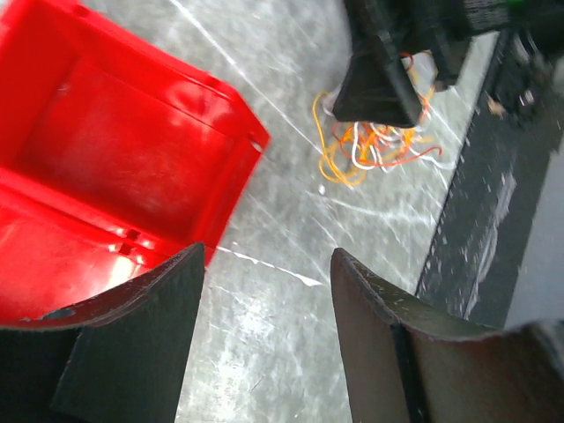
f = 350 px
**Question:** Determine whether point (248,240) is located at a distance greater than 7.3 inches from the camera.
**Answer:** Yes.

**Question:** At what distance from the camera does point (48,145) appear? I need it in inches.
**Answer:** About 10.7 inches.

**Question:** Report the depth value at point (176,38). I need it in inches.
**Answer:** About 11.8 inches.

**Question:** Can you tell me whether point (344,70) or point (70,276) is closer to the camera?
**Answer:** Point (70,276).

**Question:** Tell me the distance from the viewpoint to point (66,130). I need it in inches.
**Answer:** About 10.8 inches.

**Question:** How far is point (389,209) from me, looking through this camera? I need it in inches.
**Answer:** About 13.8 inches.

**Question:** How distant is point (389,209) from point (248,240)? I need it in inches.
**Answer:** About 5.8 inches.

